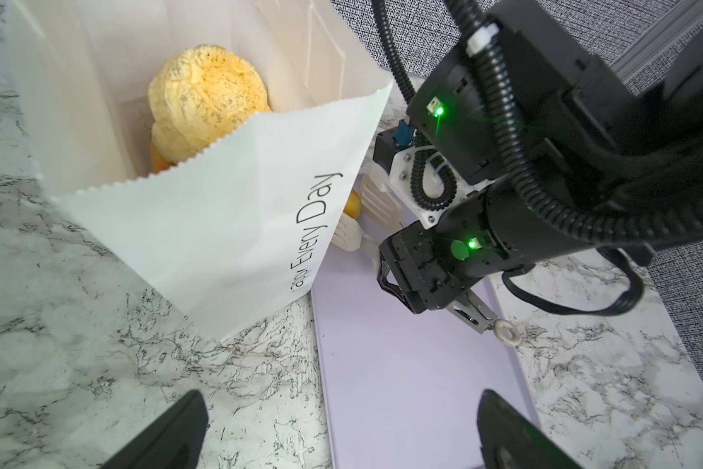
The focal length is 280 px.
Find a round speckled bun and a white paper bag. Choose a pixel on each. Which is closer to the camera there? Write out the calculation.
Round speckled bun: pixel (207, 89), depth ≈ 18.8 cm
White paper bag: pixel (221, 227), depth ≈ 11.4 cm
Compare the depths: 11.4 < 18.8
Answer: white paper bag
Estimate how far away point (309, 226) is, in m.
0.18
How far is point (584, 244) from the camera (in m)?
0.14
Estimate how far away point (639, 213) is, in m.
0.11
